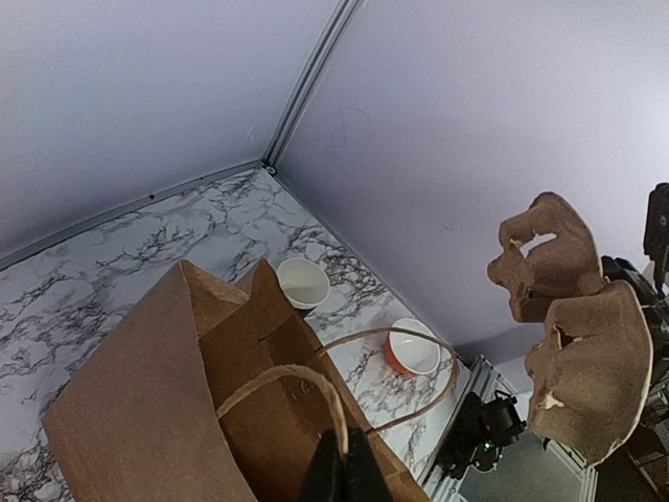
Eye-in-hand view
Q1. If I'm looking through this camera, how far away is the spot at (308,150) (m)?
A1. 0.835

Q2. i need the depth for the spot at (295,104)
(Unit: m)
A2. 0.774

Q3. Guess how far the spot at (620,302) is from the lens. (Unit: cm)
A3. 14.7

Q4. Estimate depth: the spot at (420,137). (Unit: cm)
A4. 66.9

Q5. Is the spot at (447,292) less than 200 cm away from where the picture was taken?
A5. Yes.

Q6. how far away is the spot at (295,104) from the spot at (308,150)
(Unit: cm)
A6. 11.9

